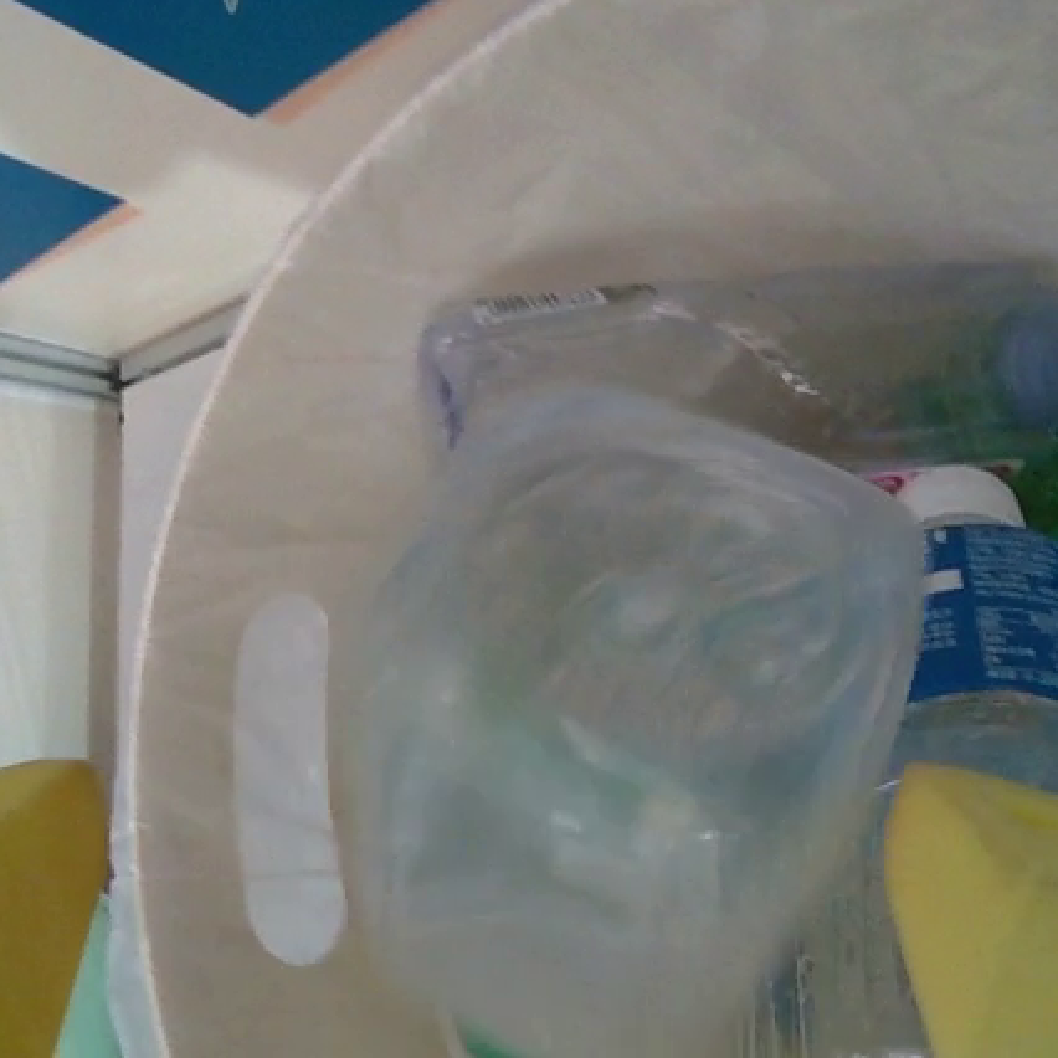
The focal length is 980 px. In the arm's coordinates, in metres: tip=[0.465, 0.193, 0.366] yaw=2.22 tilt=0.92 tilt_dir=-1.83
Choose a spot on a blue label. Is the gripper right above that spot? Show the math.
Blue label: pixel (1024, 617)
Going straight down, the gripper lands at: (854, 748)
Offset right in the picture ≈ 0.025 m
Offset up in the picture ≈ 0.023 m
Picture right, in the arm's axes = (cos(yaw), sin(yaw)) = (cos(2.22), sin(2.22)) = (-0.605, 0.797)
Picture up, in the arm's axes = (-sin(yaw), cos(yaw)) = (-0.797, -0.605)
Move = offset right * picture right + offset up * picture up = 0.025 * (-0.605, 0.797) + 0.023 * (-0.797, -0.605) = (-0.033, 0.006) m
New position = tip + move = (0.465, 0.193) + (-0.033, 0.006) = (0.432, 0.199) m
Length of the move = sqrt((-0.033)^2 + 0.006^2) = 0.034 m
Lined up (within 0.02 m)? 0.034 >= 0.02, so no
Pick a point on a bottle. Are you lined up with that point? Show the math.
Bottle: pixel (1019, 684)
Going straight down, the gripper lands at: (854, 748)
Offset right in the picture ≈ 0.025 m
Offset up in the picture ≈ 0.011 m
Picture right, in the arm's axes = (cos(yaw), sin(yaw)) = (cos(2.22), sin(2.22)) = (-0.605, 0.797)
Picture up, in the arm's axes = (-sin(yaw), cos(yaw)) = (-0.797, -0.605)
Move = offset right * picture right + offset up * picture up = 0.025 * (-0.605, 0.797) + 0.011 * (-0.797, -0.605) = (-0.024, 0.013) m
New position = tip + move = (0.465, 0.193) + (-0.024, 0.013) = (0.441, 0.206) m
Length of the move = sqrt((-0.024)^2 + 0.013^2) = 0.027 m
Lined up (within 0.02 m)? 0.027 >= 0.02, so no
